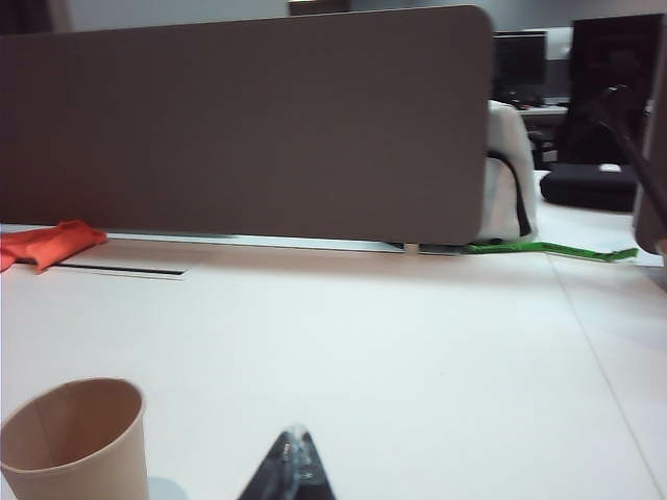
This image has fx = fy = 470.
**Distance from the jaw tips to the paper cup at column 73, row 443 along the approach axis? Roughly is fine.**
roughly 12 cm

**What is the two-direction offset between the gripper axis and the paper cup at column 73, row 443? Roughly is fine.**
16 cm to the left, 17 cm down

